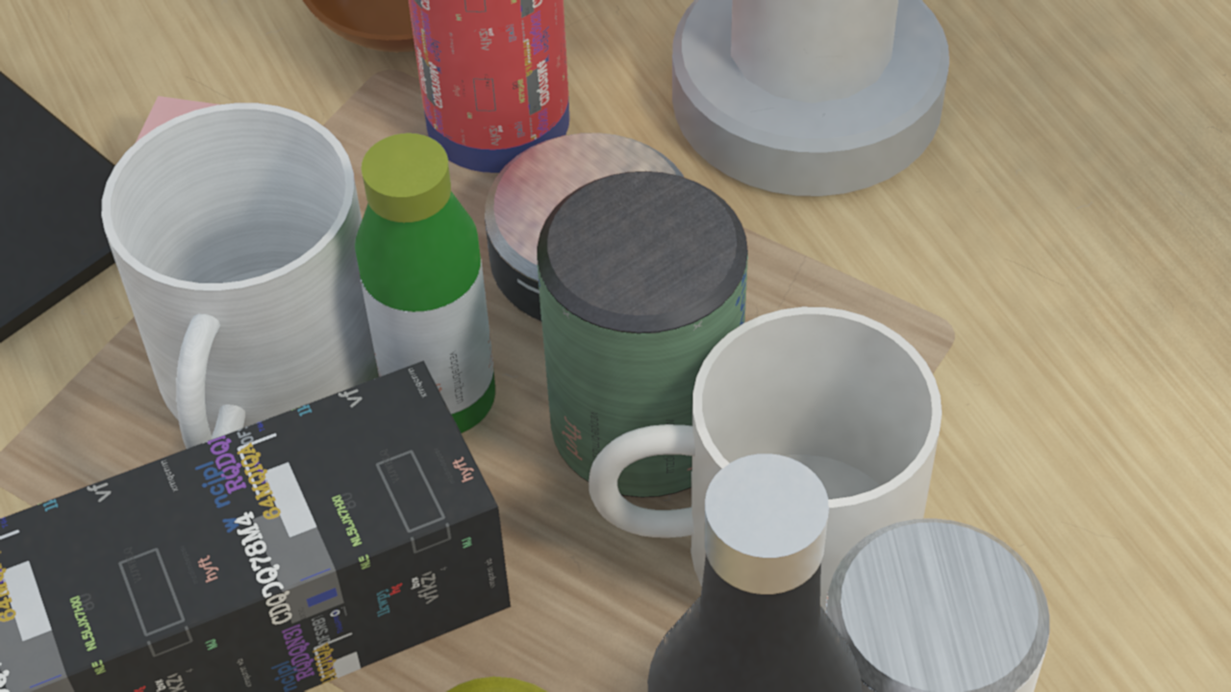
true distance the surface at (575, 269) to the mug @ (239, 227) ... 18.4 cm.
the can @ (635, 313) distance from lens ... 67.7 cm.
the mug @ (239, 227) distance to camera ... 80.9 cm.
